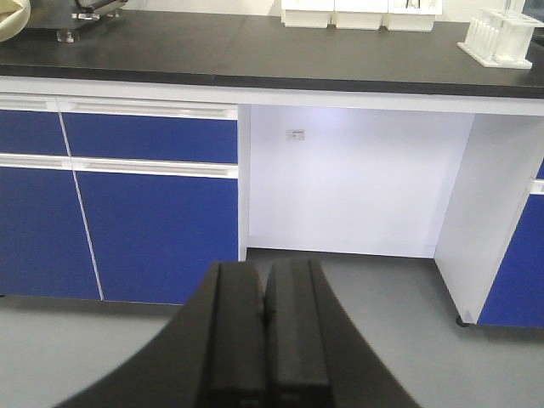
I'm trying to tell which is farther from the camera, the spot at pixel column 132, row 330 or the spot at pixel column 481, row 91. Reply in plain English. The spot at pixel column 132, row 330, I'd say.
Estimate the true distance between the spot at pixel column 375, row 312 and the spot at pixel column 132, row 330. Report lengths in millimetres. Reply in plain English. The distance is about 681 millimetres.
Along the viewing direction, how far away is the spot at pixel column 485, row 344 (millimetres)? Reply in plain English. 1130 millimetres.
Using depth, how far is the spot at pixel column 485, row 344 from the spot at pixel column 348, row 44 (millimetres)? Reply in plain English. approx 872 millimetres
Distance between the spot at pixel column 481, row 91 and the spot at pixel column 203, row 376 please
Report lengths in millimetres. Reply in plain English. About 893 millimetres.
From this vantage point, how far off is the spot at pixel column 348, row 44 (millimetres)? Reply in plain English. About 1098 millimetres.
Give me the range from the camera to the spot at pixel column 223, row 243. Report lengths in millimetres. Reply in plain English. It's about 1071 millimetres away.
